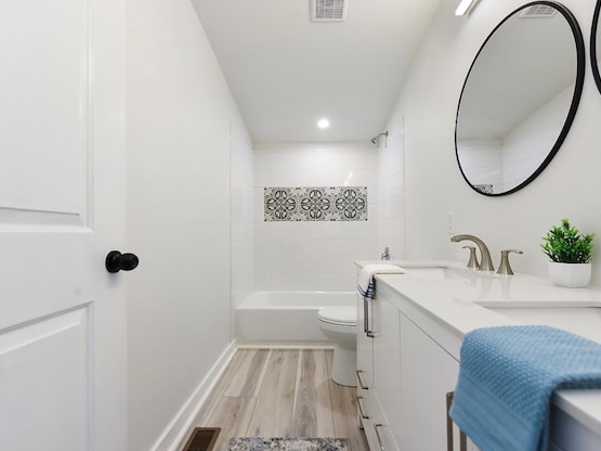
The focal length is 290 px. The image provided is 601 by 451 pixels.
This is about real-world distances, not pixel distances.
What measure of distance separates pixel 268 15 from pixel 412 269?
1703mm

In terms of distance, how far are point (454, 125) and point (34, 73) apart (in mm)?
1674

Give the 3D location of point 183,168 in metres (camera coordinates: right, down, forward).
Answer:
(-0.63, -0.31, 1.60)

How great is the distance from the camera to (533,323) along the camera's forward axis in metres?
0.65

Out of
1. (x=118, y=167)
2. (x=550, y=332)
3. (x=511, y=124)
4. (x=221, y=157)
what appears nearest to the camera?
(x=550, y=332)

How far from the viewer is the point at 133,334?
44.4 inches

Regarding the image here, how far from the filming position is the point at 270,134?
3618 mm

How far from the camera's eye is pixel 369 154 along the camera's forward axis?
3.81 metres

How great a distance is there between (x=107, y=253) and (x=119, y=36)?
0.59 metres

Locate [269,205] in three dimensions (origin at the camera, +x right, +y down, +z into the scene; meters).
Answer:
(-0.41, -0.26, 3.83)

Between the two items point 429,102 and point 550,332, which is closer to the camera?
point 550,332

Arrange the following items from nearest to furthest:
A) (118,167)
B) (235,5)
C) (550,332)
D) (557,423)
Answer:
(557,423), (550,332), (118,167), (235,5)

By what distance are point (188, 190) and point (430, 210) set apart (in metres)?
1.50

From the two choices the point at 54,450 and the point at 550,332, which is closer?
the point at 550,332

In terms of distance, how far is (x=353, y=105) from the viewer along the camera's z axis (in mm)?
2830

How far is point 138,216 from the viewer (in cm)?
117

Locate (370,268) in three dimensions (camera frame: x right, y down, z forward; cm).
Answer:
(30, 18, 122)

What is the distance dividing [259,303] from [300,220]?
3.79ft

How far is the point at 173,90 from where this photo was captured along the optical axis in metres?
1.49

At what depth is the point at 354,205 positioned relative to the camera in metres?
3.80

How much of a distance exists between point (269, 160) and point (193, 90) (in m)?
2.11

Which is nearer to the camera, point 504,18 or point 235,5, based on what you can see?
point 504,18

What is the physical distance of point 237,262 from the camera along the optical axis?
2872 mm
